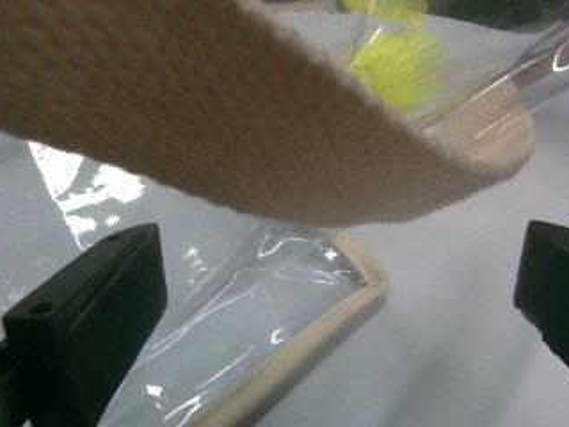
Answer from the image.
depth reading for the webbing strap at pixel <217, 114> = 43 mm
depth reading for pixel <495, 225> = 231 mm
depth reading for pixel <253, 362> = 149 mm
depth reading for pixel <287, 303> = 169 mm
